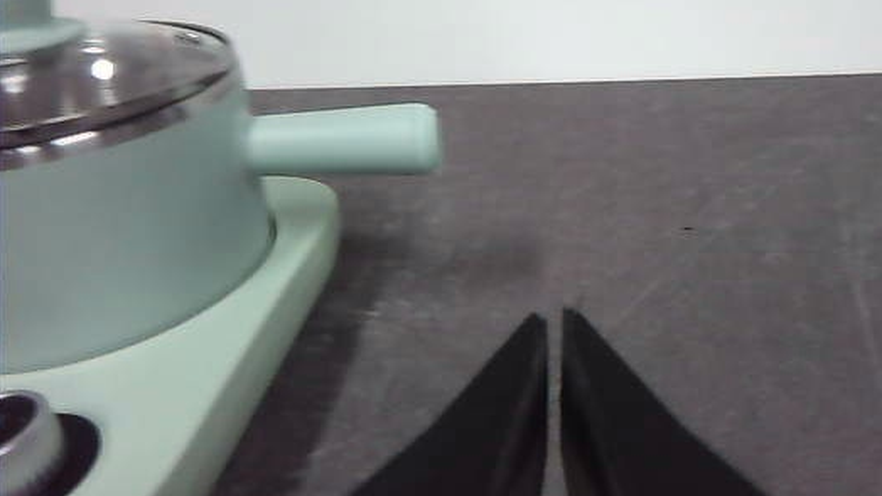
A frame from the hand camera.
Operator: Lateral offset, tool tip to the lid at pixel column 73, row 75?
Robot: 18.6 centimeters left to line up with the lid at pixel column 73, row 75.
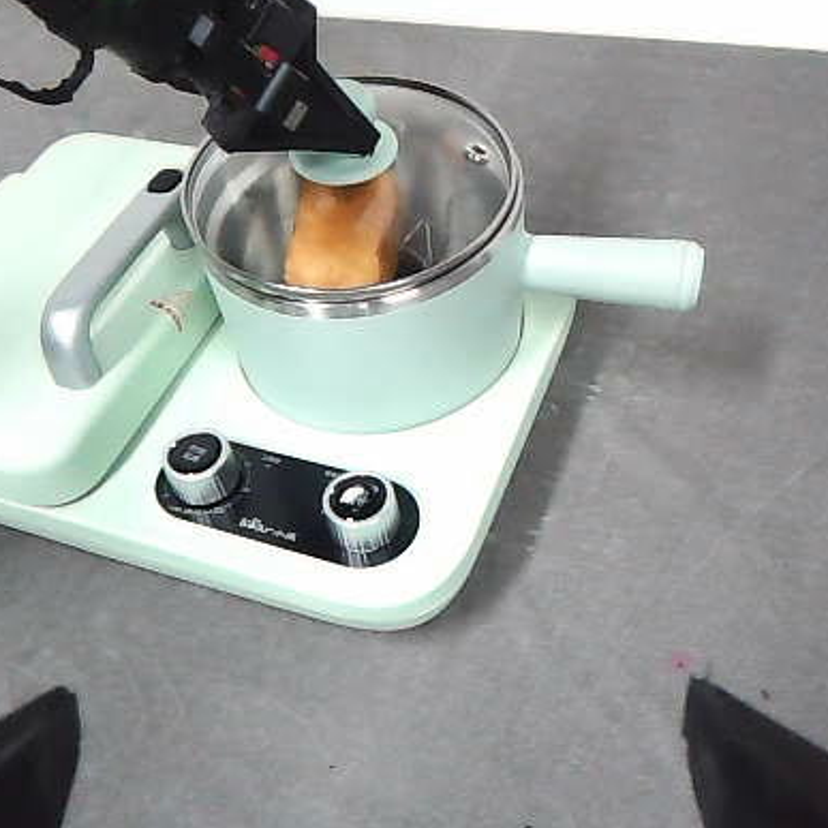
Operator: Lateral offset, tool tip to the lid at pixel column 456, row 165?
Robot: 3.7 centimeters right to line up with the lid at pixel column 456, row 165.
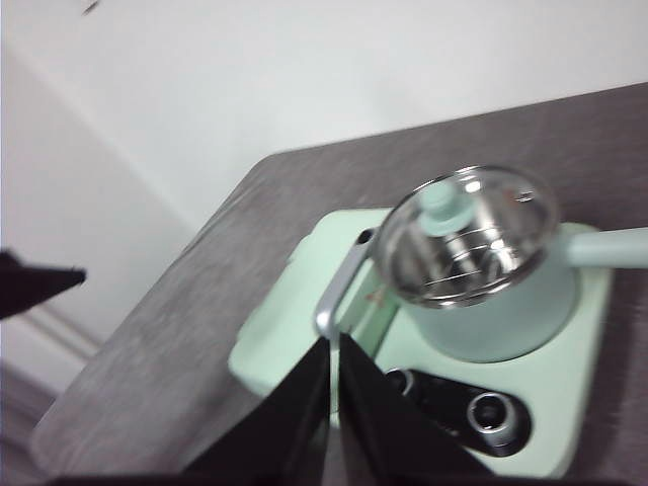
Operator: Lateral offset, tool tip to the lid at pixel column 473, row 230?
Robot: 11.8 centimeters right to line up with the lid at pixel column 473, row 230.
